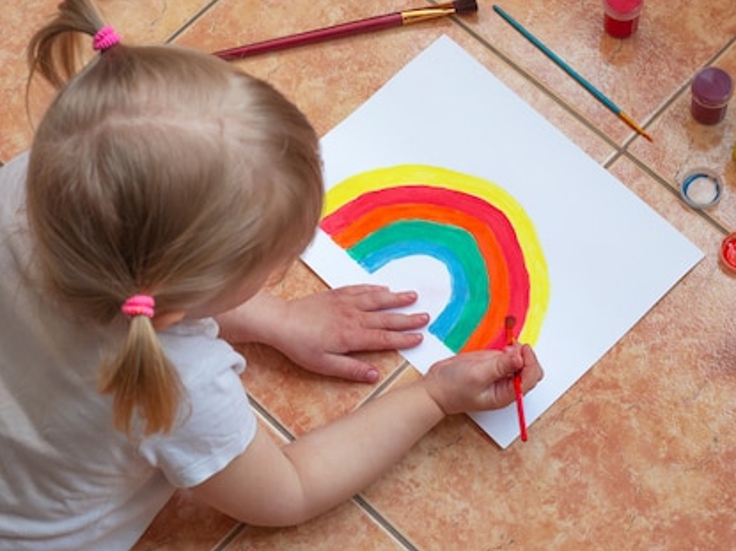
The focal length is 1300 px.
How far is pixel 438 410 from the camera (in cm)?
115

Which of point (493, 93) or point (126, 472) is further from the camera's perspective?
point (493, 93)

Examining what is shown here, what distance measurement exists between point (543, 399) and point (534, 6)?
1.40 feet

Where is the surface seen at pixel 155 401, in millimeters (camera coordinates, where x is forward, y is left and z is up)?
(843, 136, -81)

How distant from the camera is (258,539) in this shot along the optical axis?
46.0 inches

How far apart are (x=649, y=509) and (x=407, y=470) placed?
22 centimetres

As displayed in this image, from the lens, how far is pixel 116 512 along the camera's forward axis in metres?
1.09

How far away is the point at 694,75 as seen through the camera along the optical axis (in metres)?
1.29

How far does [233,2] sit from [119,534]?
574 mm

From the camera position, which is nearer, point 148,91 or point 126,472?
point 148,91

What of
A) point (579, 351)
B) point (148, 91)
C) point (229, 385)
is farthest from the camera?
point (579, 351)

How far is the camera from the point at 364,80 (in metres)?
1.33

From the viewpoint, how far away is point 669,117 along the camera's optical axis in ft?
4.21

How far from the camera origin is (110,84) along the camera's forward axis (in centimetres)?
83

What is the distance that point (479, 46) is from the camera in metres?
1.33

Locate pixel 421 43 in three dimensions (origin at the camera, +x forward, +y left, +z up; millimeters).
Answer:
(1337, -55, 239)

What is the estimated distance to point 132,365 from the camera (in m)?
0.82

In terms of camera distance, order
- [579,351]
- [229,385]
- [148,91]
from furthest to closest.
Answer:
[579,351] → [229,385] → [148,91]

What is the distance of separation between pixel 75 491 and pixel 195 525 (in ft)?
0.60

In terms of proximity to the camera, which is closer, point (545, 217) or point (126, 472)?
point (126, 472)

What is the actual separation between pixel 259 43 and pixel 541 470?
1.72 feet

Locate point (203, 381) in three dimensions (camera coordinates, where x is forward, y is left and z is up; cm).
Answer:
(96, 12, -8)

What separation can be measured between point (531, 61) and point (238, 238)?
0.57 metres
